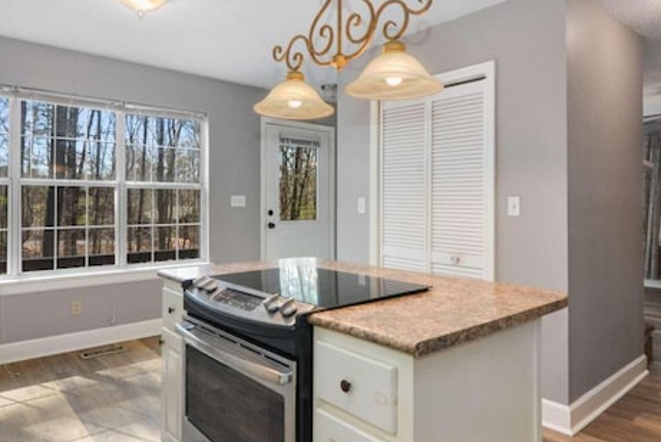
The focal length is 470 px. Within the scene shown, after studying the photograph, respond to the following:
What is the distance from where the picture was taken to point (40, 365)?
11.5ft

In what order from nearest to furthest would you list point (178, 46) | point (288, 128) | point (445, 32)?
point (445, 32) → point (178, 46) → point (288, 128)

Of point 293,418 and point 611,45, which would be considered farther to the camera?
point 611,45

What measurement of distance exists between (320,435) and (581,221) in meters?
2.06

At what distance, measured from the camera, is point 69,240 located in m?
3.91

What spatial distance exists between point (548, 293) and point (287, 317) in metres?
0.93

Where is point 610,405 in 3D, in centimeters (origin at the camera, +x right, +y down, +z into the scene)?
(171, 113, 287)

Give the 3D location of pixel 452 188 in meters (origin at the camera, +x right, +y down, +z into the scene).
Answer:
(0.79, -0.21, 3.06)

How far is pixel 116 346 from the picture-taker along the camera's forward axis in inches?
155

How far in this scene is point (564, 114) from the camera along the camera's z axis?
8.31 ft

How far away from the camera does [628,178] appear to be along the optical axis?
3.18 metres

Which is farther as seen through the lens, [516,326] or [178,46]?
[178,46]

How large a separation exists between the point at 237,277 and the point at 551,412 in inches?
75.7

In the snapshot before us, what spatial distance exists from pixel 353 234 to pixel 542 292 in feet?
7.08

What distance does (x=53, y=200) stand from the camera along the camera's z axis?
3.82 metres

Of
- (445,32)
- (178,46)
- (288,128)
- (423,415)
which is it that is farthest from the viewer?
(288,128)

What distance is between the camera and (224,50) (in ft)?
12.5

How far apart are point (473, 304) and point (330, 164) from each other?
4.32 metres

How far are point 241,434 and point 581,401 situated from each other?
2013 millimetres

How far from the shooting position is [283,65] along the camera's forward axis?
4229 mm

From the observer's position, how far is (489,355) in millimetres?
1337

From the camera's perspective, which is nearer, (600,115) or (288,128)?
(600,115)

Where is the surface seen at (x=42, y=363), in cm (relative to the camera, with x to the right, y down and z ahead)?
(-217, 108, 354)
